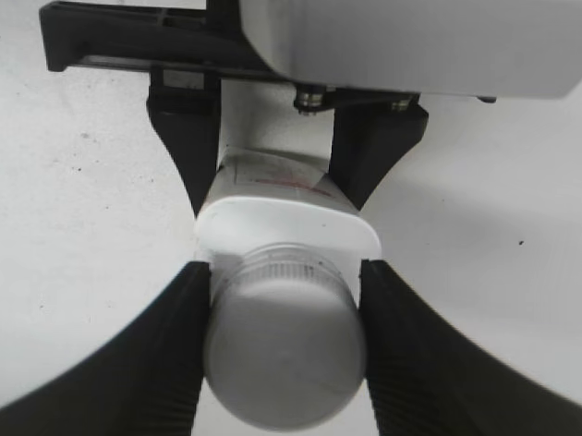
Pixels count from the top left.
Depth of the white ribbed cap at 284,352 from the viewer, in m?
0.106 m

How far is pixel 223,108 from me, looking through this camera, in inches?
8.6 in

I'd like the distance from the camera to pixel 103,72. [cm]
20.8 cm

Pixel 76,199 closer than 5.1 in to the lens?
no

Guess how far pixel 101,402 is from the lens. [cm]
6.5 cm

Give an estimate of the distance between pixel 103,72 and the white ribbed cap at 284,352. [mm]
165 mm

